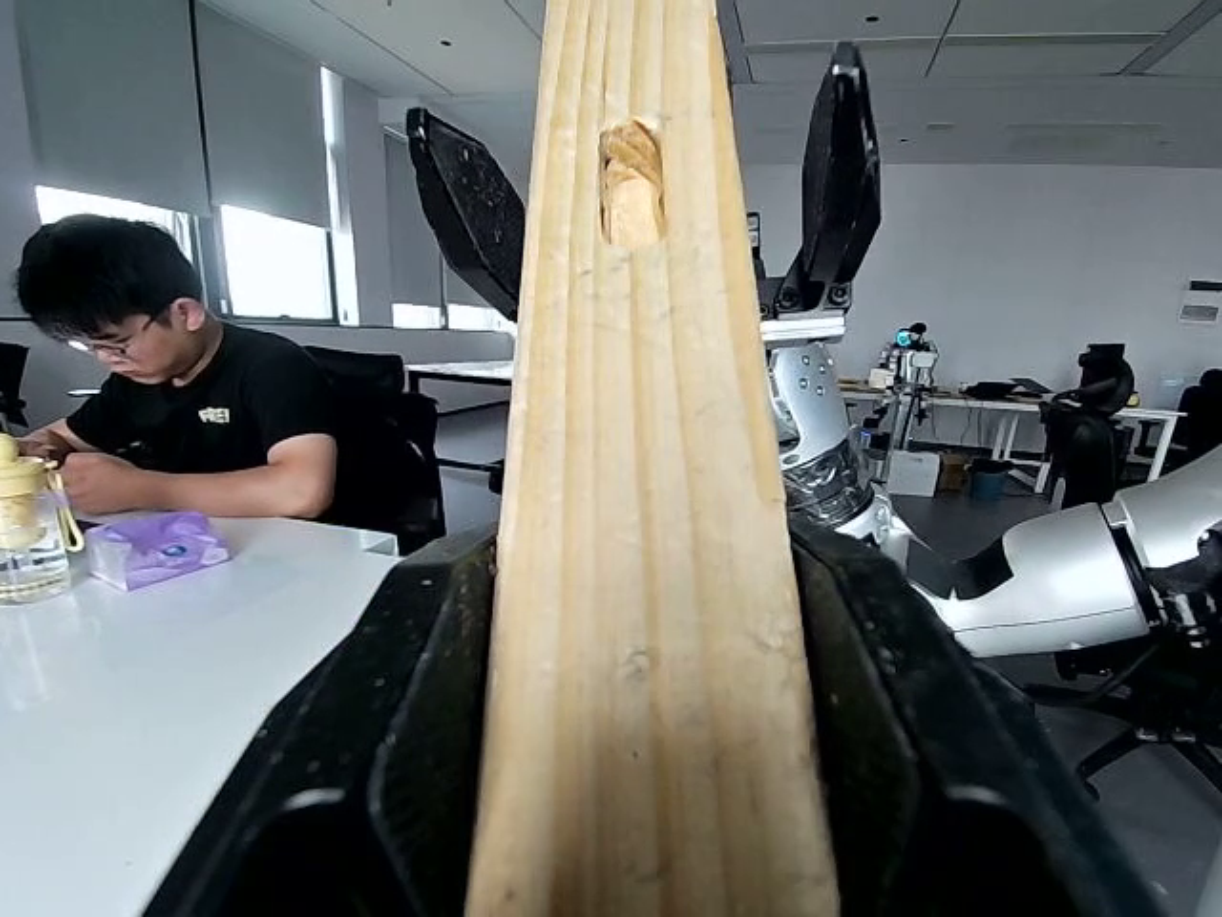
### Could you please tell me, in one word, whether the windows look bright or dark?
Bright

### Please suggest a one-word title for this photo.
Robotics

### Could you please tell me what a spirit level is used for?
Checking if surfaces are level

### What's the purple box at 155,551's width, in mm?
86mm

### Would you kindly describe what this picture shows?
A black gripper holds a long piece of light wood with a slot in it, while a person in a black T-shirt sits at a white table on the left and silvery robot arm parts are visible on the right.

